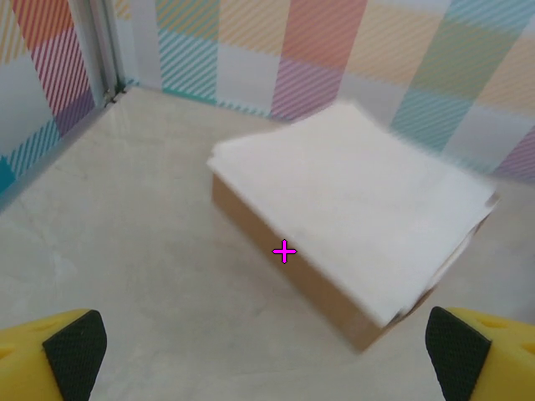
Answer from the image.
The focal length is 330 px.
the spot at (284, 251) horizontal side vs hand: right
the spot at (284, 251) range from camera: 27 centimeters
